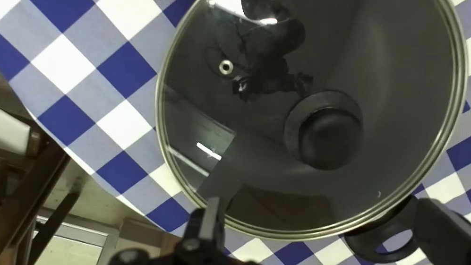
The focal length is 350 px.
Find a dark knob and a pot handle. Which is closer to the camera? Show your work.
Dark knob: pixel (330, 129), depth ≈ 23.2 cm
Pot handle: pixel (364, 240), depth ≈ 35.2 cm
Depths: 23.2 < 35.2
Closer: dark knob
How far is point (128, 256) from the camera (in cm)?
10.5
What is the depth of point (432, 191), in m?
0.461
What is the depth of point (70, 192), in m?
1.143
